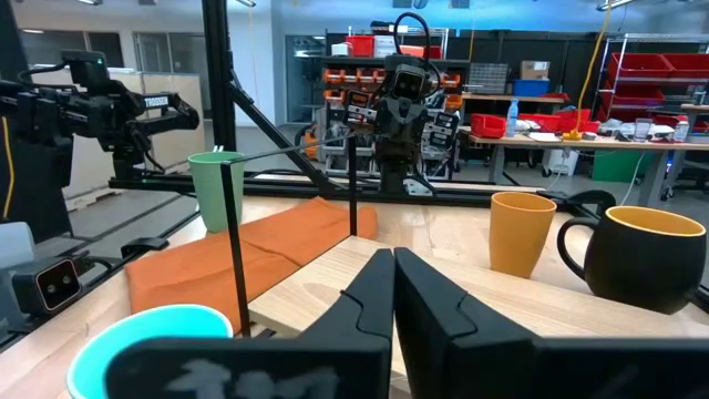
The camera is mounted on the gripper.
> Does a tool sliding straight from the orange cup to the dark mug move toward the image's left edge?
no
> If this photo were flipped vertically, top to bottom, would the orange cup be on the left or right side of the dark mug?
left
